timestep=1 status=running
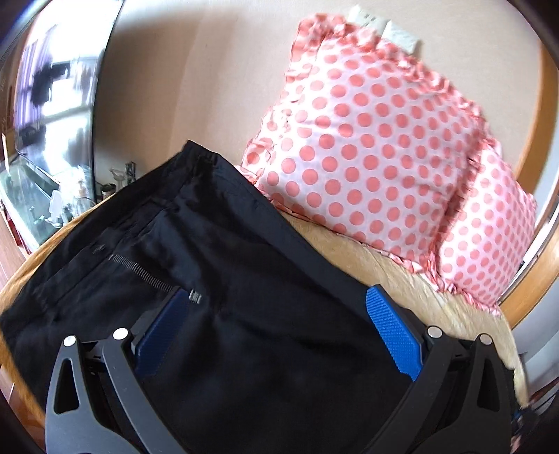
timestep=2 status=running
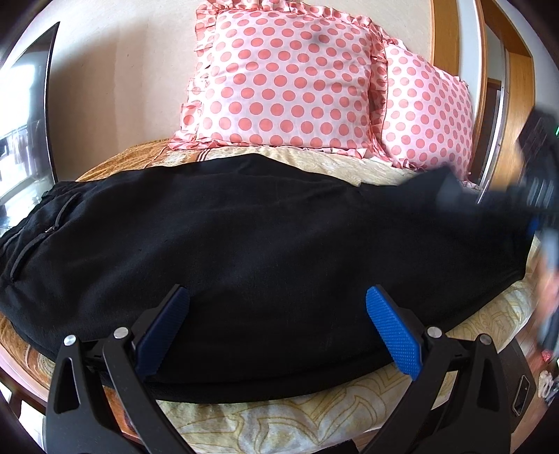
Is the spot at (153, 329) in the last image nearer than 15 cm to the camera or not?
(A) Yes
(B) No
(A) Yes

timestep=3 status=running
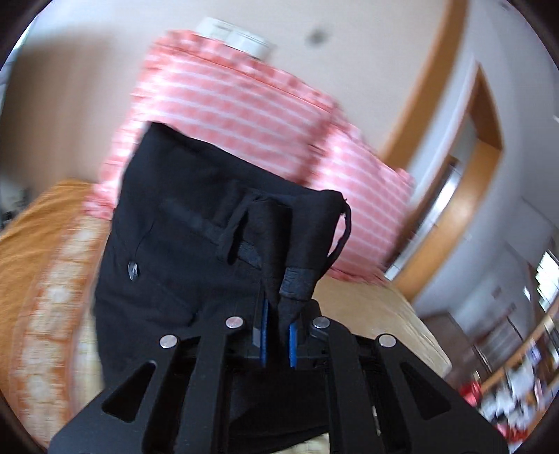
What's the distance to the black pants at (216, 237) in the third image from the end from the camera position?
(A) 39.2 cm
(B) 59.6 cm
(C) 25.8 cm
(C) 25.8 cm

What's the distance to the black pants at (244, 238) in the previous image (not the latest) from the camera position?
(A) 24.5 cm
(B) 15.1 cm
(B) 15.1 cm

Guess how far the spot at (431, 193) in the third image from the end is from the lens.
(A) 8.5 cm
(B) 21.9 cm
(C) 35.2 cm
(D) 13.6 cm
(C) 35.2 cm

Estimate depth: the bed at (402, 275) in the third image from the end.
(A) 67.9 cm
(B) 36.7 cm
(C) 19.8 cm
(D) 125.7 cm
(B) 36.7 cm

